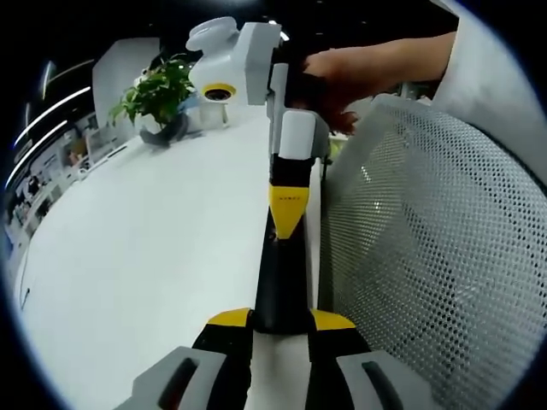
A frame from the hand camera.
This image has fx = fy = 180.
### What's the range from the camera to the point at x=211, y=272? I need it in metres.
0.148

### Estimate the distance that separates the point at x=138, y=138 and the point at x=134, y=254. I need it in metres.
0.933

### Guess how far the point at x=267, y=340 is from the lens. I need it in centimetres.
10.5

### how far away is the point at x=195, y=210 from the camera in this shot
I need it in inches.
8.4

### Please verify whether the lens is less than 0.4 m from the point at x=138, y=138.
No.

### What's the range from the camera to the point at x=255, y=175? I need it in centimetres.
27.3

